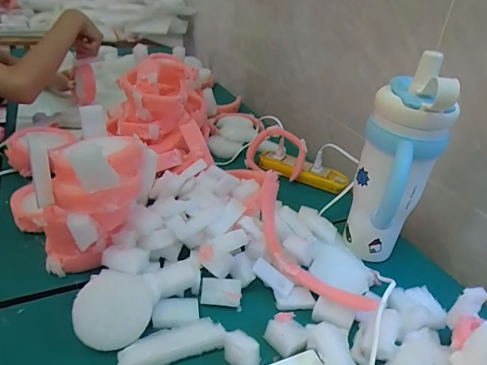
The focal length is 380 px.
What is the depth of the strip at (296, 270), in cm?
50.0
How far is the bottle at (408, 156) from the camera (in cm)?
50.8
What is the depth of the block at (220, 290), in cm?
48.2
